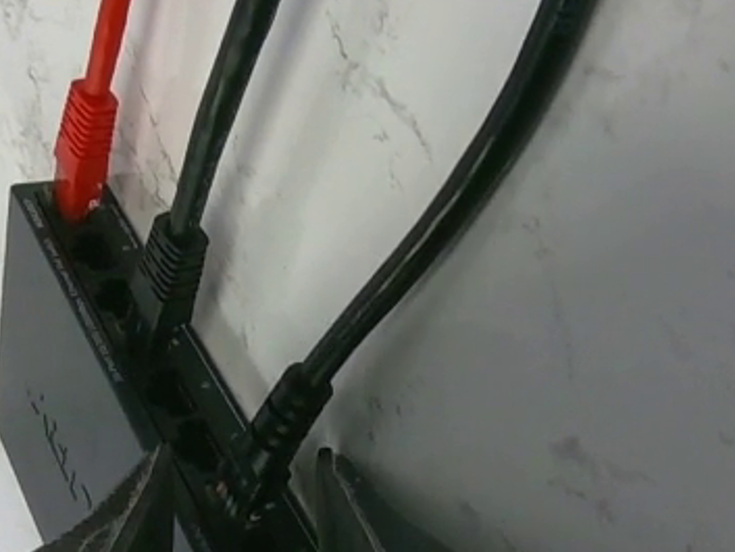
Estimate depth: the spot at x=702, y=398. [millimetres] Along the camera's viewing axis, the spot at x=702, y=398 is 93 millimeters out.
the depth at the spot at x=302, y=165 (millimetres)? Relative to the camera, the spot at x=302, y=165 sits at a depth of 144 millimeters.
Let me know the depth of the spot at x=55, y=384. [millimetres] From the lens, the spot at x=55, y=384 is about 197 millimeters away.
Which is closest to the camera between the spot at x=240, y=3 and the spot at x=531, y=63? Comparing the spot at x=240, y=3 with the spot at x=531, y=63, the nearer to the camera is the spot at x=531, y=63.
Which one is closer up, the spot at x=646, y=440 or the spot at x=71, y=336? From the camera's viewpoint, the closer of the spot at x=646, y=440 and the spot at x=71, y=336 is the spot at x=646, y=440.
